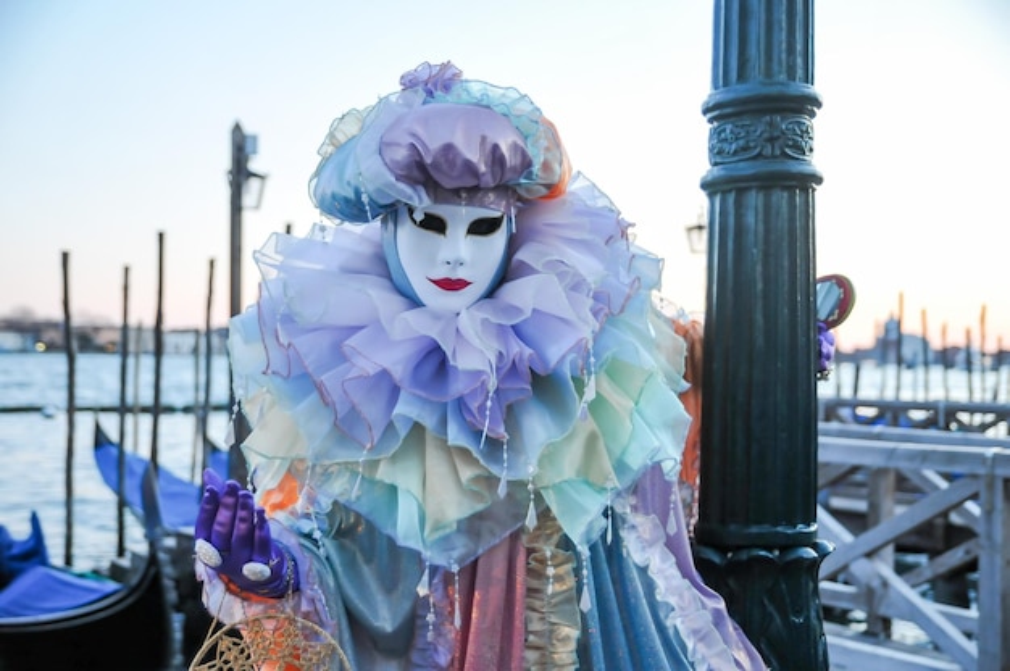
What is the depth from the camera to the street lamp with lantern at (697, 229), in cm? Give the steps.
Edges: (699, 210), (704, 253)
Real size across the line of sight ≈ 30.6 cm
Size in pixels = √((704 - 699)² + (253 - 210)²) = 43 px
Focal length ≈ 1140 px
Depth = focal length × real size / size in pixels = 1140 × 30.6 / 43 = 811.3 cm
